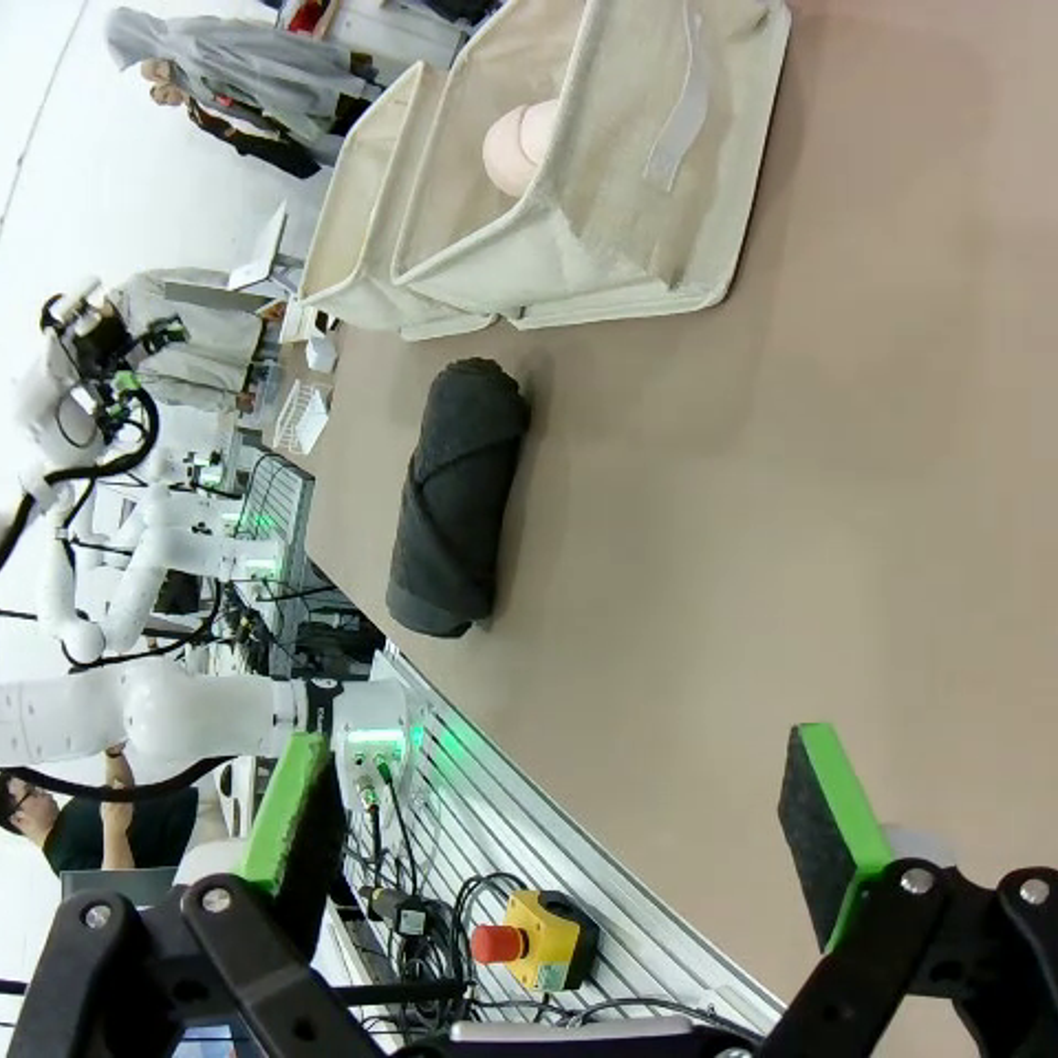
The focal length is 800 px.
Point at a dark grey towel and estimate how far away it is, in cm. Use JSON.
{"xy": [477, 408], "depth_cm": 57.2}
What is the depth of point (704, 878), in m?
0.380
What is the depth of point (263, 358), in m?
2.752
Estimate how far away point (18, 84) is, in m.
3.515
